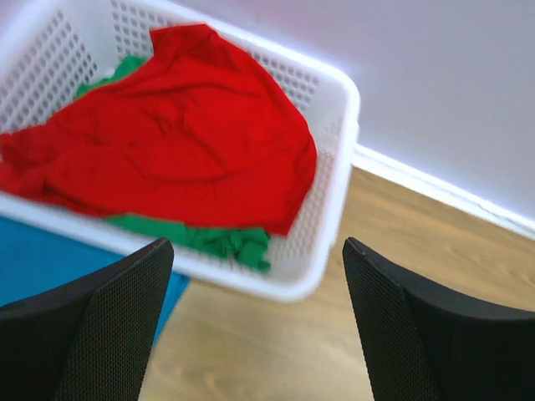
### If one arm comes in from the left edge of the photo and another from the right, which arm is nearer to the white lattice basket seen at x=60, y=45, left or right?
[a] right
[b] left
b

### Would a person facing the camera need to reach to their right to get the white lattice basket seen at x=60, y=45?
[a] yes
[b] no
a

